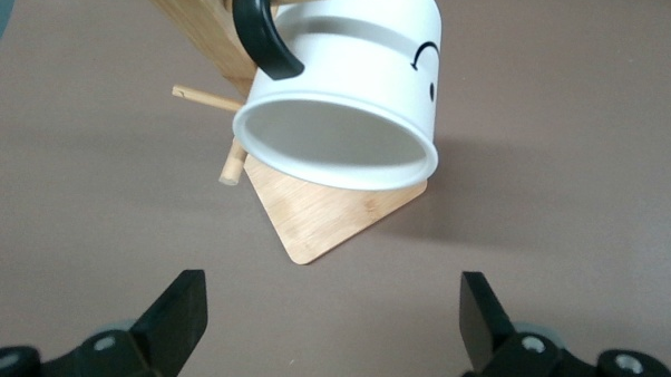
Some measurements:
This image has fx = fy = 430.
<question>What is the projected distance from the fingertips to the cup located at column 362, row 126 along the approach direction?
(A) 29 mm (B) 140 mm (C) 13 mm (D) 64 mm</question>
<answer>D</answer>
<question>Are the gripper and the cup aligned to within 30 mm?
(A) Yes (B) No</question>
<answer>B</answer>
